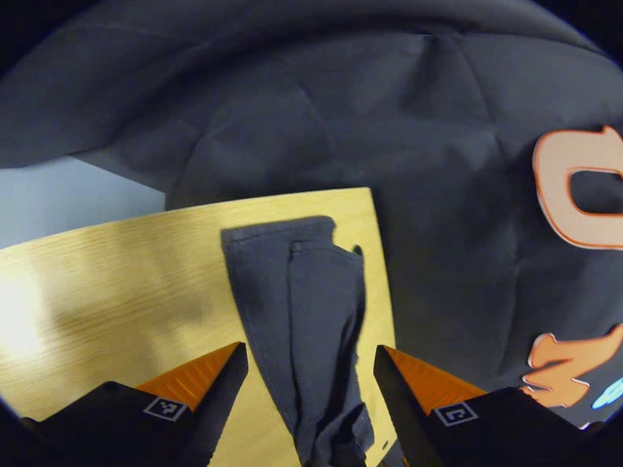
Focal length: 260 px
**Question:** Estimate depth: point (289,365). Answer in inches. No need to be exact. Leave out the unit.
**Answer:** 11

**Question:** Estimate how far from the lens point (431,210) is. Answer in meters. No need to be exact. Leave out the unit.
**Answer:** 0.55

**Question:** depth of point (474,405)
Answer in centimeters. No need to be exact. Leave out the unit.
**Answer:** 5

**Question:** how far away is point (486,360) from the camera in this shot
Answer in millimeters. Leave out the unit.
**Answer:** 460

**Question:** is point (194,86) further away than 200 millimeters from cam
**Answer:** Yes.

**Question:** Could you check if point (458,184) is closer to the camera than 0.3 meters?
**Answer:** No.

